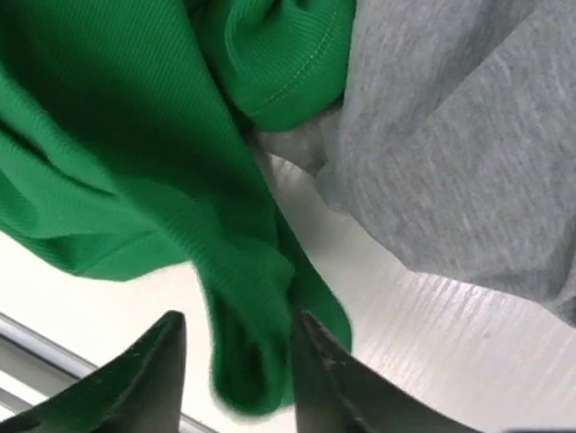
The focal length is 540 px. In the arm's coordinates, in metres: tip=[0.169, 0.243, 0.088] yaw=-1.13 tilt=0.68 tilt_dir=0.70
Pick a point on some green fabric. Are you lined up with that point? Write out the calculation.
Green fabric: pixel (64, 64)
Spot straight below the gripper: (239, 316)
Offset right in the picture: about -0.067 m
Offset up in the picture: about 0.072 m
Picture right, in the arm's axes = (cos(yaw), sin(yaw)) = (cos(-1.13), sin(-1.13)) = (0.427, -0.904)
Picture up, in the arm's axes = (-sin(yaw), cos(yaw)) = (0.904, 0.427)
Move = offset right * picture right + offset up * picture up = -0.067 * (0.427, -0.904) + 0.072 * (0.904, 0.427) = (0.036, 0.091) m
Target = tip + move = (0.169, 0.243) + (0.036, 0.091) = (0.205, 0.334) m
Distance to move = sqrt(0.036^2 + 0.091^2) = 0.098 m
Lined up (within 0.02 m)? 0.098 >= 0.02, so no
